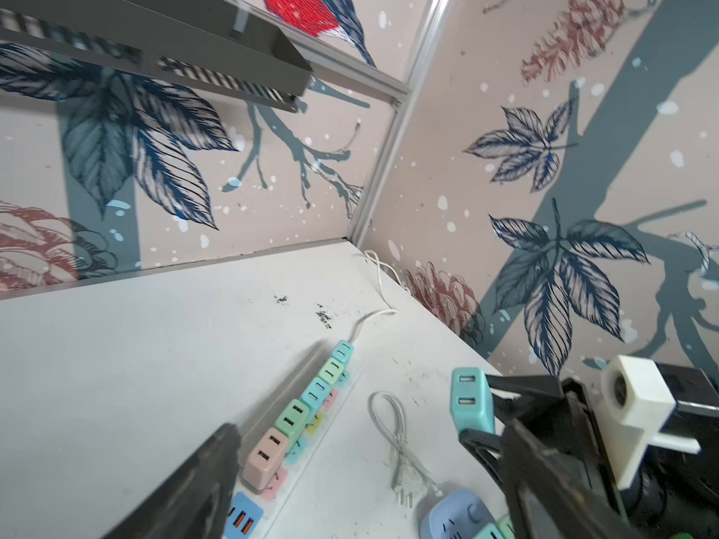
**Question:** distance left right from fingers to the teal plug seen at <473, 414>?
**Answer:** Right by 3.1 in.

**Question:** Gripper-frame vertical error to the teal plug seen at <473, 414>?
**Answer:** Down by 4.1 in.

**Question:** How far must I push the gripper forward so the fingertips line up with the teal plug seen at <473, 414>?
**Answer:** 3.5 in.

